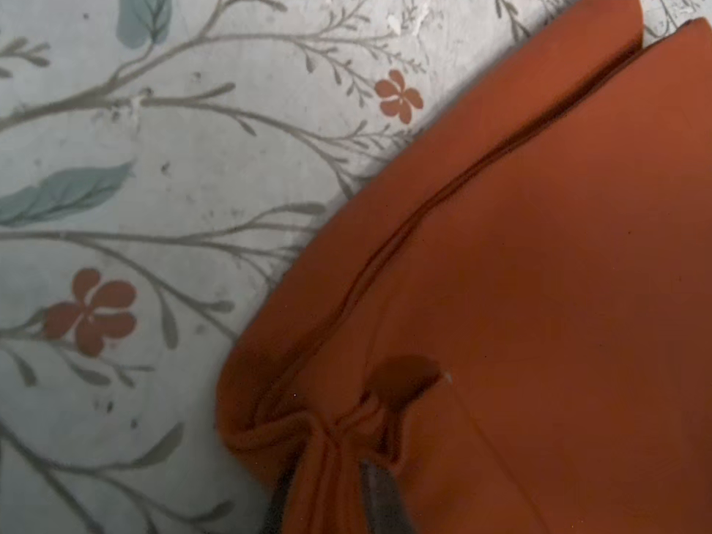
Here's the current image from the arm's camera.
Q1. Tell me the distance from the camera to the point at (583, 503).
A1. roughly 0.151 metres

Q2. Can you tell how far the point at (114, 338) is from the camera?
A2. roughly 0.092 metres

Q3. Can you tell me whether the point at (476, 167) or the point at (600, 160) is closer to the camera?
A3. the point at (476, 167)

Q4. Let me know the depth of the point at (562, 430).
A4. roughly 0.148 metres

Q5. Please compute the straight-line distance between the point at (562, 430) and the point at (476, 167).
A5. roughly 0.074 metres

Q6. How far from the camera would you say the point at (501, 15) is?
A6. roughly 0.149 metres

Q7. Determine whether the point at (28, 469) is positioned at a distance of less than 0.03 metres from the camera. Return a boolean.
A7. false

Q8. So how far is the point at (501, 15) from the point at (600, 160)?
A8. roughly 0.055 metres

